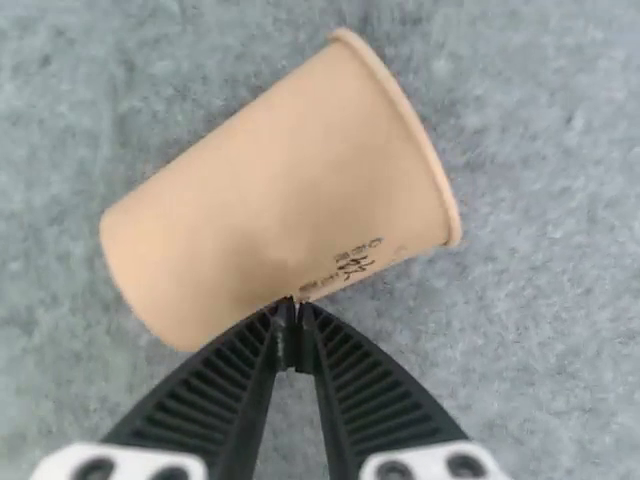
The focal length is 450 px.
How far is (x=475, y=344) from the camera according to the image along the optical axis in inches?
7.12

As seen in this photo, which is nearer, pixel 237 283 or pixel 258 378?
pixel 258 378

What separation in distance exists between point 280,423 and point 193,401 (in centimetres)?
9.5

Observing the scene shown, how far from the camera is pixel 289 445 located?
176 millimetres

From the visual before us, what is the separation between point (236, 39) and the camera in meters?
0.170

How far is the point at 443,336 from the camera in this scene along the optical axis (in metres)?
0.180

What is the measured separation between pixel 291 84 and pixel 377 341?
102 millimetres

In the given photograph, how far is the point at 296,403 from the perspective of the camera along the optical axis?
175mm

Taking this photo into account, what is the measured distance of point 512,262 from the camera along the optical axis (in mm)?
181

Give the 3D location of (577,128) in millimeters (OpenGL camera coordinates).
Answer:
(103, 42, -181)

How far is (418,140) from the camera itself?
113 mm

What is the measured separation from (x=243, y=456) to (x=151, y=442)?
19 mm

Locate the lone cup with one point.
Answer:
(280, 189)

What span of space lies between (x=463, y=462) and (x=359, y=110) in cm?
8.1

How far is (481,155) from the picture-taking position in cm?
17.9

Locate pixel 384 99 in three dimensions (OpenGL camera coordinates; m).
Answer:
(0.017, 0.034, -0.113)

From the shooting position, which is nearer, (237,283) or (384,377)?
(384,377)

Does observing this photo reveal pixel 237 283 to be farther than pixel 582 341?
No
